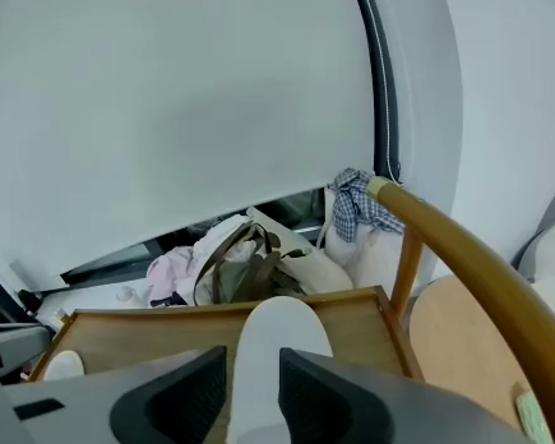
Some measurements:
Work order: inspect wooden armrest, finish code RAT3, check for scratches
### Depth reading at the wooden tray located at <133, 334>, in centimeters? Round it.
Along the camera's viewing axis, the wooden tray located at <133, 334> is 23 centimeters out.

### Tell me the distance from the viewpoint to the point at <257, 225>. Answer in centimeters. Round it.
Along the camera's viewing axis, the point at <257, 225> is 52 centimeters out.

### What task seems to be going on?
A gripper seems to be getting ready to handle a white rounded object at a wooden surface.

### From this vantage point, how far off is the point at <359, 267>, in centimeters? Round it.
Relative to the camera, the point at <359, 267> sits at a depth of 50 centimeters.

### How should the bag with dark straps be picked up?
By its straps, without snagging nearby cloth

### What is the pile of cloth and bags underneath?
The lower edge of a large pale panel or blind

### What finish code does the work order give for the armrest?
RAT3

